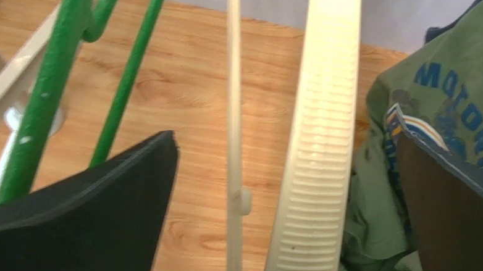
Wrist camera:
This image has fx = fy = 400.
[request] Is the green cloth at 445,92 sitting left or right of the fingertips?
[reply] right
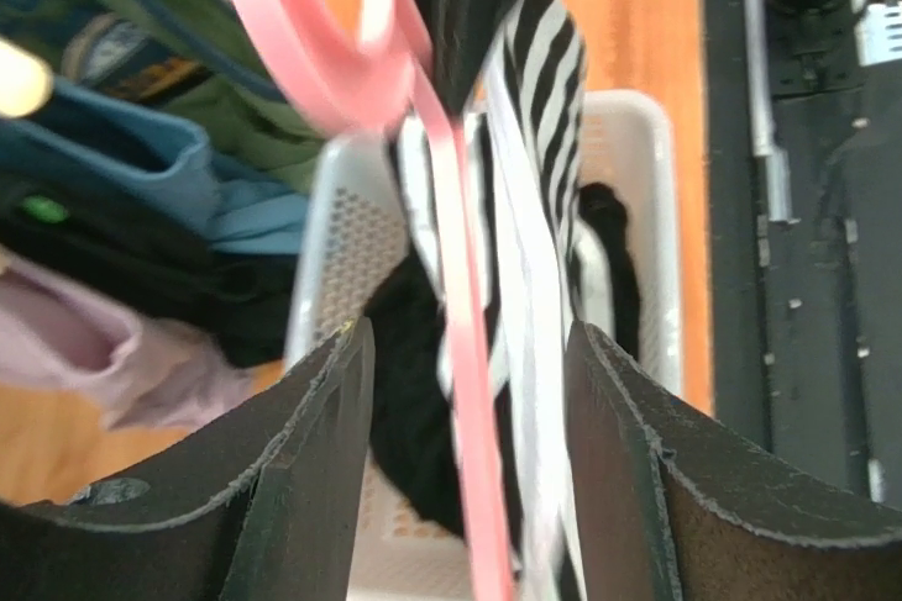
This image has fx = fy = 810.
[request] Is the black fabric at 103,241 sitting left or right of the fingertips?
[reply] left
